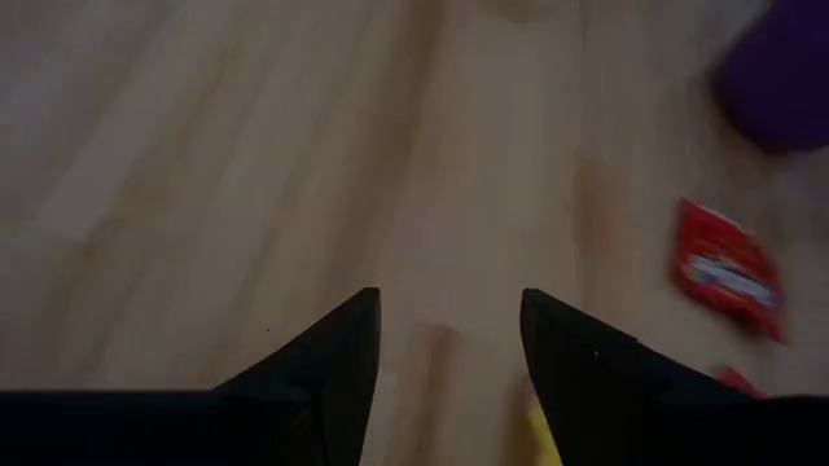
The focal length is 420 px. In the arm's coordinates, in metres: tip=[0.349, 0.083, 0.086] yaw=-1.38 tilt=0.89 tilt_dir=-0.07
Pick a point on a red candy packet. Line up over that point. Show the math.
Red candy packet: at (723, 272)
Where the gripper would land: (381, 372)
Offset right in the image ≈ 0.216 m
Offset up in the image ≈ 0.069 m
Image right, in the arm's axes = (cos(yaw), sin(yaw)) = (cos(-1.38), sin(-1.38)) = (0.190, -0.982)
Image up, in the arm's axes = (-sin(yaw), cos(yaw)) = (0.982, 0.190)
Move = offset right × image right + offset up × image up = 0.216 × (0.190, -0.982) + 0.069 × (0.982, 0.190) = (0.109, -0.199) m
Goal = tip + move = (0.349, 0.083) + (0.109, -0.199) = (0.458, -0.116) m
Distance to move = √(0.109² + (-0.199)²) = 0.227 m
Already lined up (within 0.02 m)? 0.227 ≥ 0.02, so no
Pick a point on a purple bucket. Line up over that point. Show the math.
Purple bucket: at (772, 73)
Where the gripper would land: (381, 372)
Offset right in the image ≈ 0.280 m
Offset up in the image ≈ 0.222 m
Image right, in the arm's axes = (cos(yaw), sin(yaw)) = (cos(-1.38), sin(-1.38)) = (0.190, -0.982)
Image up, in the arm's axes = (-sin(yaw), cos(yaw)) = (0.982, 0.190)
Move = offset right × image right + offset up × image up = 0.280 × (0.190, -0.982) + 0.222 × (0.982, 0.190) = (0.271, -0.233) m
Goal = tip + move = (0.349, 0.083) + (0.271, -0.233) = (0.620, -0.150) m
Distance to move = √(0.271² + (-0.233)²) = 0.357 m
Already lined up (within 0.02 m)? 0.357 ≥ 0.02, so no
